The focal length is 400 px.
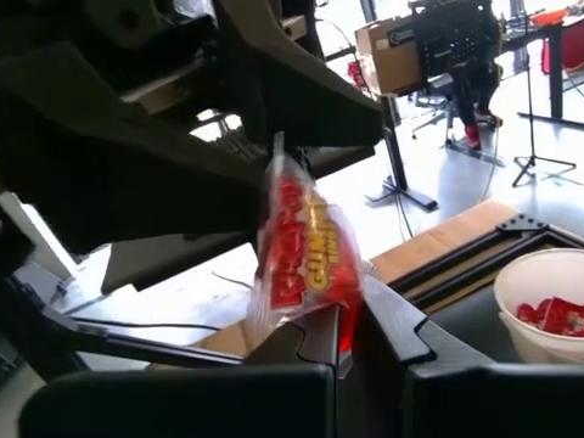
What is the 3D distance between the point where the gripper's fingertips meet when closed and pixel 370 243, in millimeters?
2360

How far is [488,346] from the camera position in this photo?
1.700 feet

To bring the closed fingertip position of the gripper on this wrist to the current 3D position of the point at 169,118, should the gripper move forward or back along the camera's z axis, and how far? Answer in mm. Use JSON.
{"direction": "forward", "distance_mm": 42}

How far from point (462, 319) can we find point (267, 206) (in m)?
0.566

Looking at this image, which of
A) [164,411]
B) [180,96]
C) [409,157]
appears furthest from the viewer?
[409,157]

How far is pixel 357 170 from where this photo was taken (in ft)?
11.055

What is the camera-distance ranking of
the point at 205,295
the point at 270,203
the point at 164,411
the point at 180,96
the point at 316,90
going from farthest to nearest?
1. the point at 205,295
2. the point at 180,96
3. the point at 316,90
4. the point at 270,203
5. the point at 164,411

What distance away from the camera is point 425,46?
6.921 ft

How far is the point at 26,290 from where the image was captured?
0.450 metres

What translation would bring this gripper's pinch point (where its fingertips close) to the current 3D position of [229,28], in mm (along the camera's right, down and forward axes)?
(-37, -81, 23)

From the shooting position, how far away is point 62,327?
1.552ft

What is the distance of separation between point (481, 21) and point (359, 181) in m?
1.419

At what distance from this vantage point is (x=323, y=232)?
0.092 m

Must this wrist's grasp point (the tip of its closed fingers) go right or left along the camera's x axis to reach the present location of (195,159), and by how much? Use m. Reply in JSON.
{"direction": "left", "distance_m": 0.039}

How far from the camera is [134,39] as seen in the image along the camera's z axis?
138 mm

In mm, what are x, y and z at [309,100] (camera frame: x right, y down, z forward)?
(6, -37, 122)

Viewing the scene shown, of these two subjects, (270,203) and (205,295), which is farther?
(205,295)

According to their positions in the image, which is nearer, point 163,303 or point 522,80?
point 163,303

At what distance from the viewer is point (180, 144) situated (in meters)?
0.099

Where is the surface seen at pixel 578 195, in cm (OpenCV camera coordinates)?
(162.0, -13.4, 213.9)

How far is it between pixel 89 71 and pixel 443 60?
2391mm

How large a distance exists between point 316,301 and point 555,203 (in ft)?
8.337

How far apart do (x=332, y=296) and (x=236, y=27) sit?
9.4 cm

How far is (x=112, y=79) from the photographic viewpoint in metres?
0.139

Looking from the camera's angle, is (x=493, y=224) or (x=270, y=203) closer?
(x=270, y=203)

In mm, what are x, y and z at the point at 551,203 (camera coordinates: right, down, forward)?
(1474, -87, 2158)
